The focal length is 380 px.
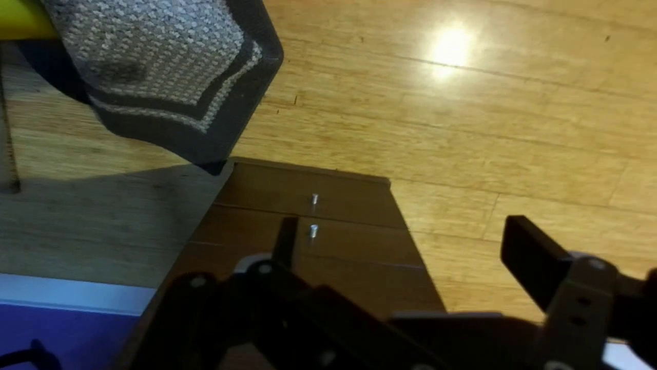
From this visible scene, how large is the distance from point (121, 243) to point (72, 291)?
0.185 meters

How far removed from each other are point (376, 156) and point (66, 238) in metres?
0.808

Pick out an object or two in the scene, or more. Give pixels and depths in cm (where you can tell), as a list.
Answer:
- brown cabinet (359, 241)
- wood floor (462, 128): 91.1 cm
- grey-black mat (154, 46): 68.9 cm

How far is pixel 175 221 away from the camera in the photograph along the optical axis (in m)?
0.959

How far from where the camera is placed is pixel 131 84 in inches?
28.17

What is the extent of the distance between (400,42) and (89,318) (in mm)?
1011

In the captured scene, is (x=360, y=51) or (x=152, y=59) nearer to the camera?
(x=152, y=59)

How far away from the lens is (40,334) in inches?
34.98

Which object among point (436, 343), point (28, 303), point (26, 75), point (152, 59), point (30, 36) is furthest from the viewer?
point (28, 303)

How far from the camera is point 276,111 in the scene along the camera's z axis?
2.865 feet

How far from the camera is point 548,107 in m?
0.905

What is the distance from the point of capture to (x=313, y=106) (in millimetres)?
874

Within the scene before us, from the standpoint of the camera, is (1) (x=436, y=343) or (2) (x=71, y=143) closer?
(1) (x=436, y=343)

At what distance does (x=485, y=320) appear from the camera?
95 millimetres

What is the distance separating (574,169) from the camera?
3.175 feet

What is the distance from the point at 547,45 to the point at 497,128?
0.207 metres

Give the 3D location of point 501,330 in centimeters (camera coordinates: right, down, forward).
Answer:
(4.2, 3.5, 9.1)

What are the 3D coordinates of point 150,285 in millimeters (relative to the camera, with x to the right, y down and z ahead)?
(-481, 267, 1016)
